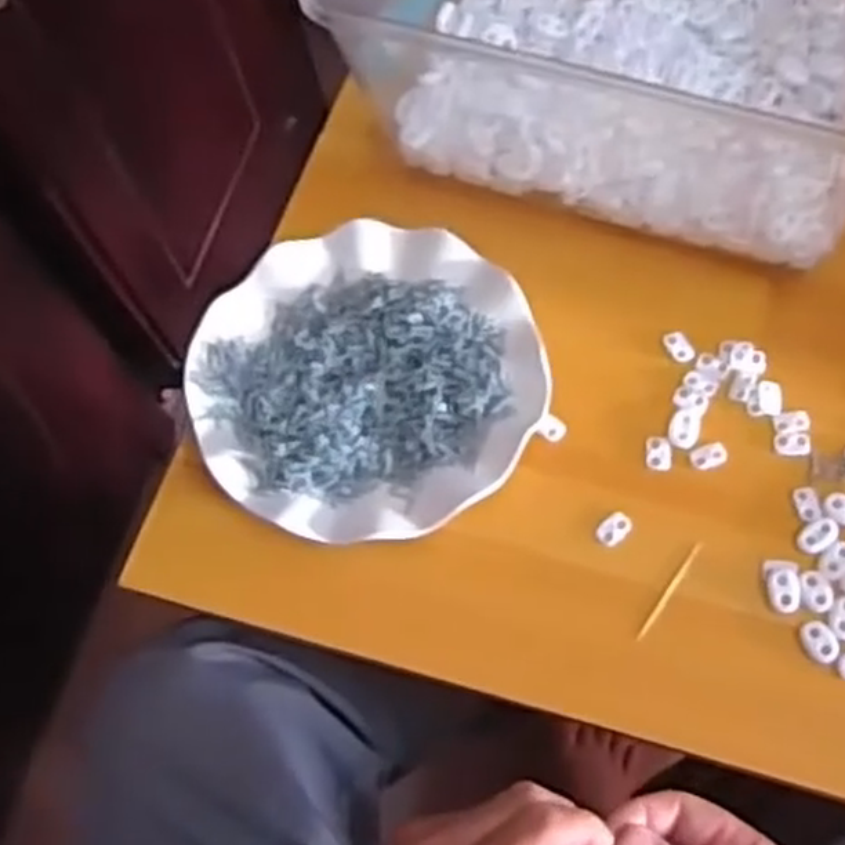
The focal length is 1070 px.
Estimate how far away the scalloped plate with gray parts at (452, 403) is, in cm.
57.6
